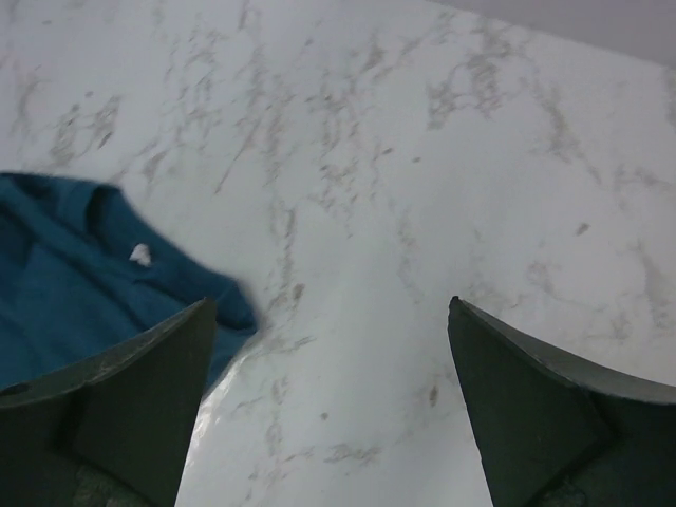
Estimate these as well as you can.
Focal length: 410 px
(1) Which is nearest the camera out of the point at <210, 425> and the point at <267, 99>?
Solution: Closer: the point at <210, 425>
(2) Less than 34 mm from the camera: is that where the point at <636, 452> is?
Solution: nope
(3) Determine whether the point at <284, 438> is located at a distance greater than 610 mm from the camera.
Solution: nope
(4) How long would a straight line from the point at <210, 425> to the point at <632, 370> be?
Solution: They're about 308 mm apart.
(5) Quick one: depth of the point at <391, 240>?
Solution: It's about 337 mm away.
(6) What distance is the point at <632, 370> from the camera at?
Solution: Estimated at 288 mm.
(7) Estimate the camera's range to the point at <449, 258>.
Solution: The depth is 327 mm.
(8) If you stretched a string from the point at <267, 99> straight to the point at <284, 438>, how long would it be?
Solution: Roughly 299 mm in a straight line.
